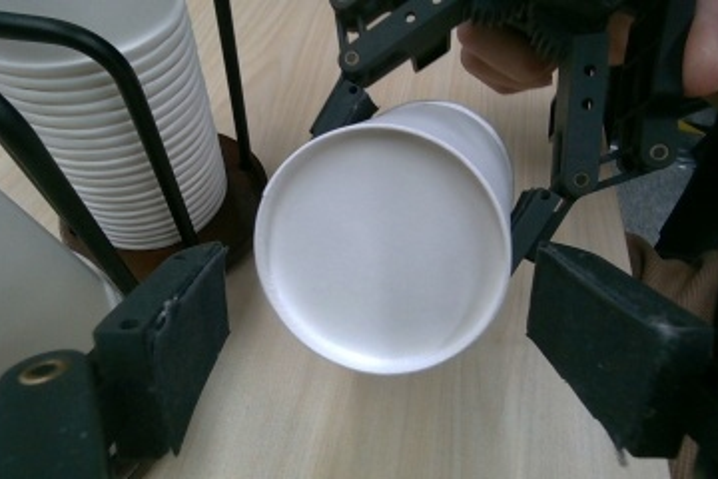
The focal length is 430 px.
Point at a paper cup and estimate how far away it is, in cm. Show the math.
Position in the image: (381, 224)
Edges: (256, 237), (509, 237)
Apparent span = 509 - 256 = 253 px
Real span ≈ 5.7 cm
Distance = focal length × real span / apparent span = 430 × 5.7 / 253 = 9.7 cm
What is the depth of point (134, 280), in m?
0.153
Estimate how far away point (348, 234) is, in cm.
10.1
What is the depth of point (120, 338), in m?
0.061
